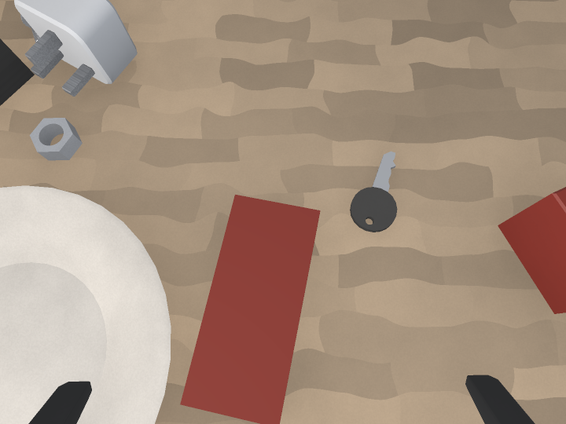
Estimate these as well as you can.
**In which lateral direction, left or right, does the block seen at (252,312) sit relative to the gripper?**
The side of the gripper that the block seen at (252,312) is on is the left.

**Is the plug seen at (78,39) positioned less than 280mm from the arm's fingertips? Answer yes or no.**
yes

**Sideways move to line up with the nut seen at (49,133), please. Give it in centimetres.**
The lateral move that lines the hand up with the nut seen at (49,133) is 11.9cm left.

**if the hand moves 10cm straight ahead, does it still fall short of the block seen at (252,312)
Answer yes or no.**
no

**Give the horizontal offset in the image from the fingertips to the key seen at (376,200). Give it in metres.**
Compared with the fingertips, the key seen at (376,200) sits off to the side by 0.048m right.

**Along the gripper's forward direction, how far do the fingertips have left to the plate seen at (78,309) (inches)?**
The axial distance from the jaws to the plate seen at (78,309) is 3.1in.

